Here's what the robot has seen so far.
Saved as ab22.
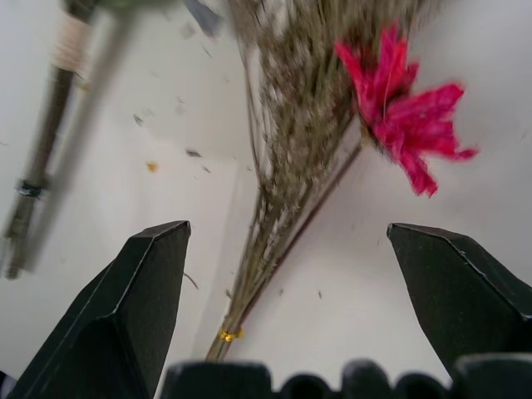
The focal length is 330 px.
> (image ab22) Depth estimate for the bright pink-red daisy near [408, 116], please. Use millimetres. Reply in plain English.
109 mm or so.
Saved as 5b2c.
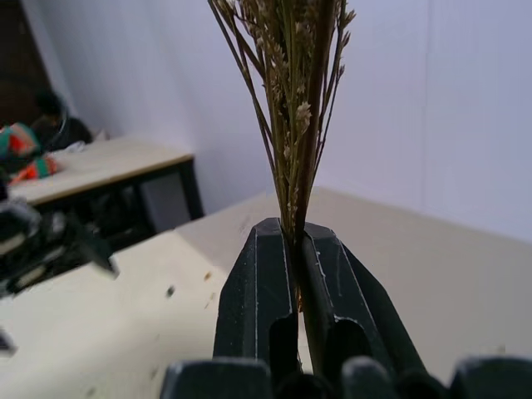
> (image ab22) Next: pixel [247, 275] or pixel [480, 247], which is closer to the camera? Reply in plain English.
pixel [480, 247]
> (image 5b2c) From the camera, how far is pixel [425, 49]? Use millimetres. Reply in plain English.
Estimated at 546 mm.
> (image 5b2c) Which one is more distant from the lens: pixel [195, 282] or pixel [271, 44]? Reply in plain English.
Pixel [195, 282], I'd say.
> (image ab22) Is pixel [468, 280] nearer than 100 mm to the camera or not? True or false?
true
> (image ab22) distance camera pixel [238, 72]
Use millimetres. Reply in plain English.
Depth: 163 mm.
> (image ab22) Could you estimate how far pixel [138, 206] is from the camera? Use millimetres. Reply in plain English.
It's about 177 mm away.
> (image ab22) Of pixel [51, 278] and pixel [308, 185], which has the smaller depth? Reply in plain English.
Pixel [308, 185] is the nearer one.
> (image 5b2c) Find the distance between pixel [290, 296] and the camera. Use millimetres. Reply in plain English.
It's roughly 62 mm from the lens.
